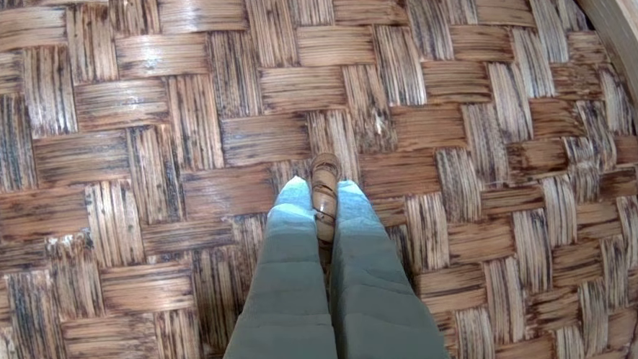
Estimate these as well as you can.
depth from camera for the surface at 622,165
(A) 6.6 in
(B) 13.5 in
(A) 6.6 in
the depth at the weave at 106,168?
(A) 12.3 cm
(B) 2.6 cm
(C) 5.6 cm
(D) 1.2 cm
(A) 12.3 cm
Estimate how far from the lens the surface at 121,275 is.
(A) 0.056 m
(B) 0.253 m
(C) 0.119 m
(C) 0.119 m
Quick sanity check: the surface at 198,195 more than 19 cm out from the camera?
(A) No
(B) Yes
(A) No
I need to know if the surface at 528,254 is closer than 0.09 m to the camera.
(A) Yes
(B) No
(B) No
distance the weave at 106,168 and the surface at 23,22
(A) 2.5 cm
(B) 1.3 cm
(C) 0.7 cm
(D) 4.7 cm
(D) 4.7 cm
